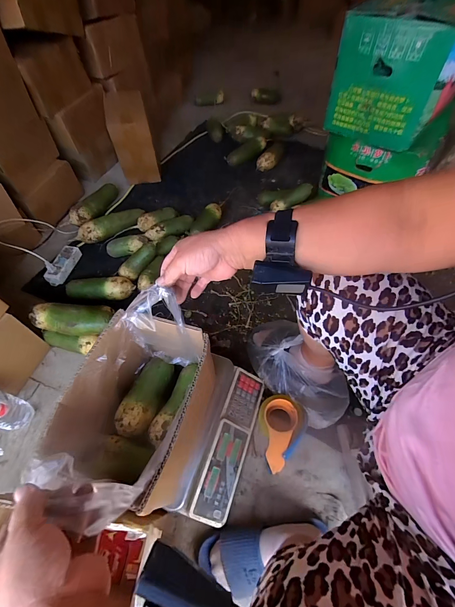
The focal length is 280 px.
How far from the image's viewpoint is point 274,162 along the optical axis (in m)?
1.089

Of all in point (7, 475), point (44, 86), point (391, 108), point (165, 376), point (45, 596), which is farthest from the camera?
point (44, 86)

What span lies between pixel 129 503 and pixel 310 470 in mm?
480

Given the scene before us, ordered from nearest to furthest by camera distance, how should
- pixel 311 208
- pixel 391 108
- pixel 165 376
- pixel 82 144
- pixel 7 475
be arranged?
pixel 311 208 → pixel 165 376 → pixel 7 475 → pixel 391 108 → pixel 82 144

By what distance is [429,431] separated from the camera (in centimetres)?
30.3

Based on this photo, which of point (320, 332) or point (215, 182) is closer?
point (320, 332)

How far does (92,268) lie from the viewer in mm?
927

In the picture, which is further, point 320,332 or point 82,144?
point 82,144

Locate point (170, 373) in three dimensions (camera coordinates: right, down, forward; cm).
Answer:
(-11.1, 13.6, 53.8)

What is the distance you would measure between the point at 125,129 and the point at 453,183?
97.9 centimetres

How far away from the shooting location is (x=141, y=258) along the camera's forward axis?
0.854 m

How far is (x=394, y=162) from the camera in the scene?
836 millimetres

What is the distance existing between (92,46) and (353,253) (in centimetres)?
106.1

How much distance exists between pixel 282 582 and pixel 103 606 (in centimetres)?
15.1

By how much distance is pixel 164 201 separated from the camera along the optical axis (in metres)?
1.057

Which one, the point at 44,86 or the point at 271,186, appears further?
the point at 271,186

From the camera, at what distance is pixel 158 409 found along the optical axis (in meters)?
0.505

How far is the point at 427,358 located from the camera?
38.4 cm

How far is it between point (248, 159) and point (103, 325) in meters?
0.848

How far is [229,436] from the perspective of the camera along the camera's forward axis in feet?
2.061

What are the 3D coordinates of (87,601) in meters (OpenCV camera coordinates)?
(-0.096, 0.205, 0.191)

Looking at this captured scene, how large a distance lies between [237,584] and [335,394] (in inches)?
16.20

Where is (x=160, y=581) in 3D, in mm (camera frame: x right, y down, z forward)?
(-46, 193, 193)
